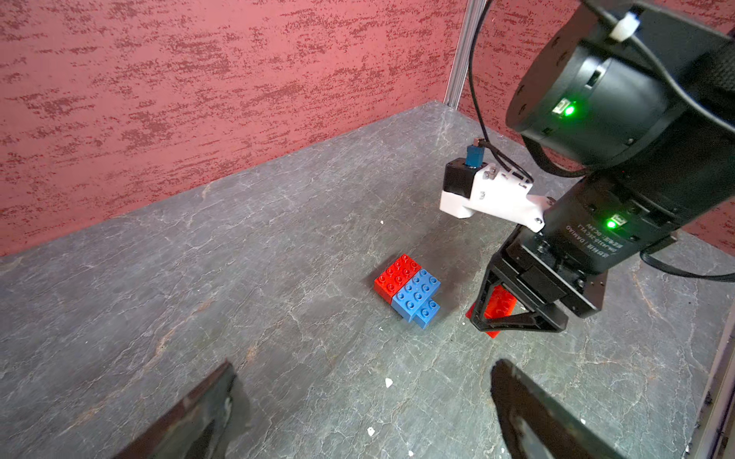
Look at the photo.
the blue brick seen at (412, 297) horizontal side vs hand: right
the red lego brick seen at (391, 281) left-right relation to gripper: right
the red lego brick seen at (391, 281) distance along gripper axis (inches): 8.4
